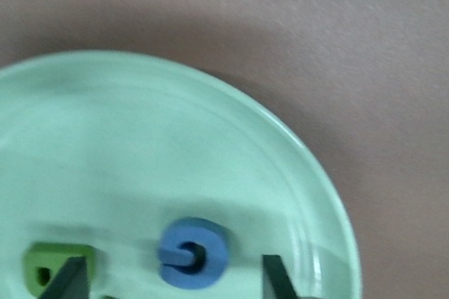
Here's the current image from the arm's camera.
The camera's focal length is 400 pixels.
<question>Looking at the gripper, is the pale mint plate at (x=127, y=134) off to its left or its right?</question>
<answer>To line up with the pale mint plate at (x=127, y=134), the gripper must shift left.</answer>
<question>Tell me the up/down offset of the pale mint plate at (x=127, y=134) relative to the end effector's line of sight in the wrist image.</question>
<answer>The tool-frame vertical offset from the gripper line to the pale mint plate at (x=127, y=134) comes out to 56 millimetres up.</answer>
